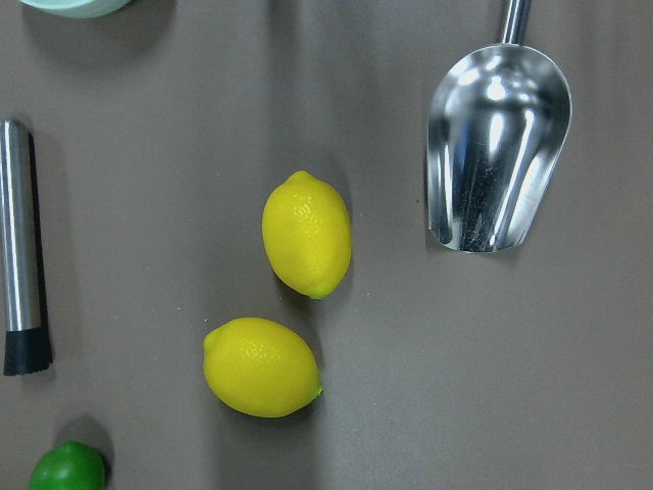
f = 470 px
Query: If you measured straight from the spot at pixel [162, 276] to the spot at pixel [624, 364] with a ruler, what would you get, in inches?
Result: about 14.6 inches
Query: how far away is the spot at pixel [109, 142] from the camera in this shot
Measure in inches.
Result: about 15.5 inches
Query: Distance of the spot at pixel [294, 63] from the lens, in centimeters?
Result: about 38.2 centimeters
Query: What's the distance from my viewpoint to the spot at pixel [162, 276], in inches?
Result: about 15.4 inches
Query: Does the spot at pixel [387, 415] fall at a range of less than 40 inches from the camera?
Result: yes
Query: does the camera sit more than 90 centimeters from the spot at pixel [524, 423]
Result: no
